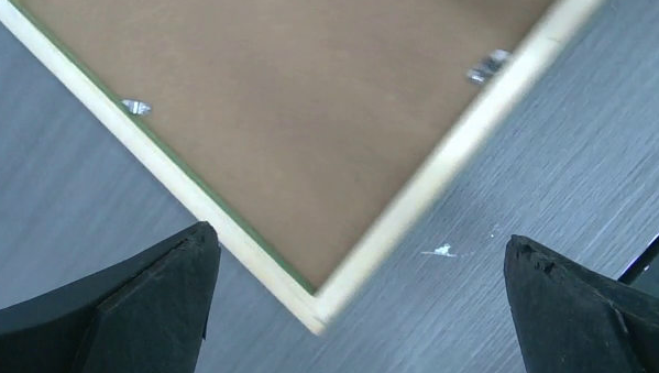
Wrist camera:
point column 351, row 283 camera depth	12.8 in
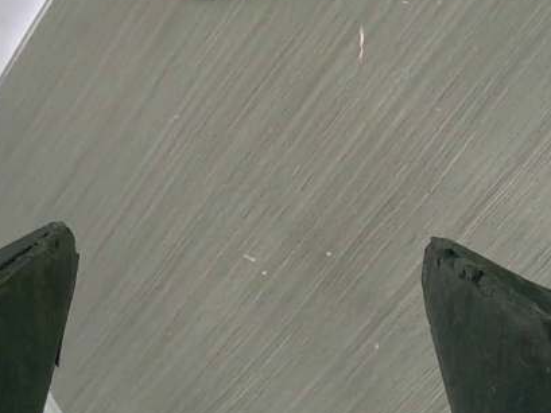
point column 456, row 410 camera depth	5.0 in
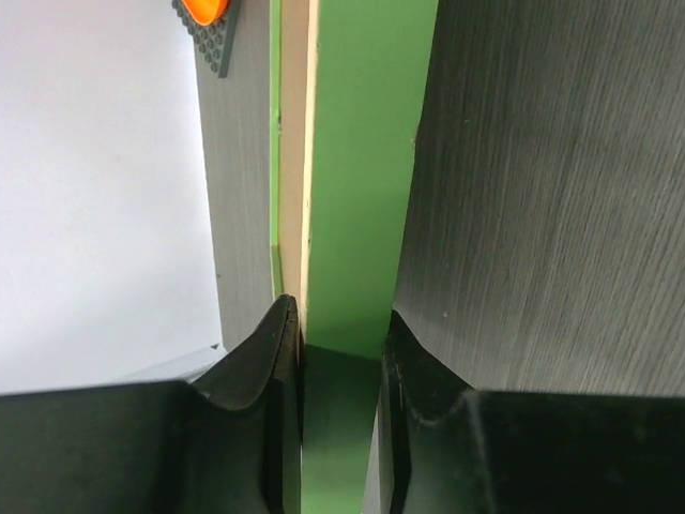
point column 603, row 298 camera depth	8.8 in
